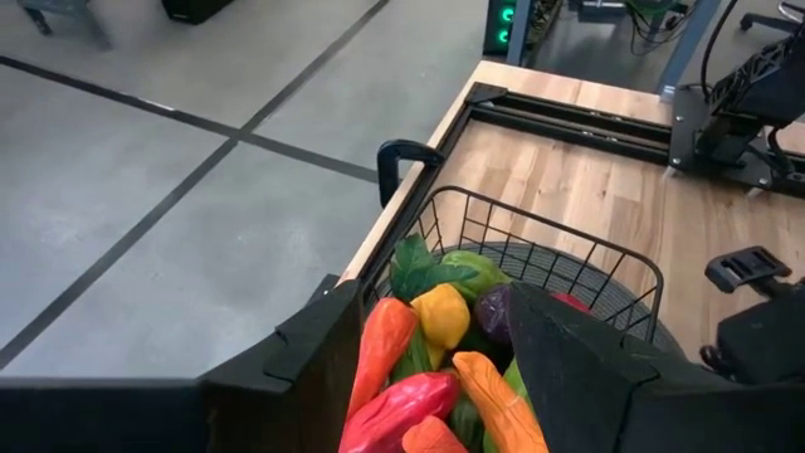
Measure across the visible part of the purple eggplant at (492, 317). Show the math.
True size ≈ 4.7 cm
Opposite edges: (492, 338), (493, 287)
Apparent size = √((493 - 492)² + (338 - 287)²) = 51 px
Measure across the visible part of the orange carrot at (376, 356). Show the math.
True size ≈ 9.8 cm
Opposite edges: (348, 419), (401, 302)
Apparent size = √((401 - 348)² + (419 - 302)²) = 128 px
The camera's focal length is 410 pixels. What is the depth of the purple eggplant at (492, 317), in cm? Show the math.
Distance = focal length × true size / apparent size = 410 × 4.7 / 51 = 37.8 cm
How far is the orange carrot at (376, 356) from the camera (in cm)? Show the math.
Distance = focal length × true size / apparent size = 410 × 9.8 / 128 = 31.4 cm
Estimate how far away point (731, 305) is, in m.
0.456
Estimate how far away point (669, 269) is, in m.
0.488
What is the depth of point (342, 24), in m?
2.671
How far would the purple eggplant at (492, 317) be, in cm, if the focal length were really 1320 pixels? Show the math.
Distance = focal length × true size / apparent size = 1320 × 4.7 / 51 = 121.6 cm
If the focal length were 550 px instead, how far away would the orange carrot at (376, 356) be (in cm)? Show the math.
Distance = focal length × true size / apparent size = 550 × 9.8 / 128 = 42.1 cm
